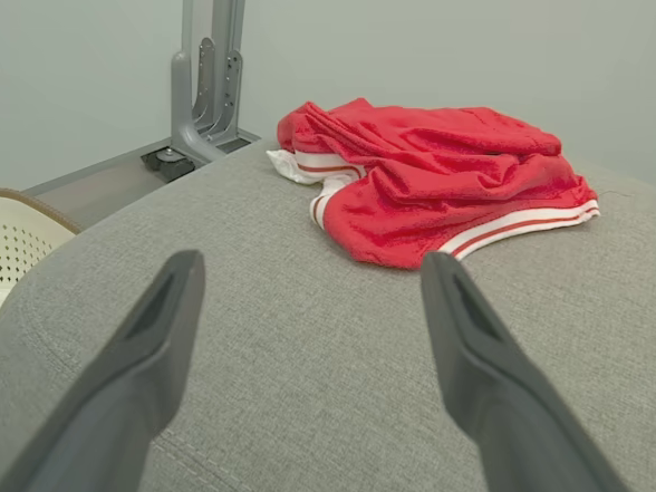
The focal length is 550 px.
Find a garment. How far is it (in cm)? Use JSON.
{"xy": [446, 180], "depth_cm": 32.5}
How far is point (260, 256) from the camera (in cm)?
31.2
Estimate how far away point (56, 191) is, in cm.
81.5
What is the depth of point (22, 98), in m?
0.706
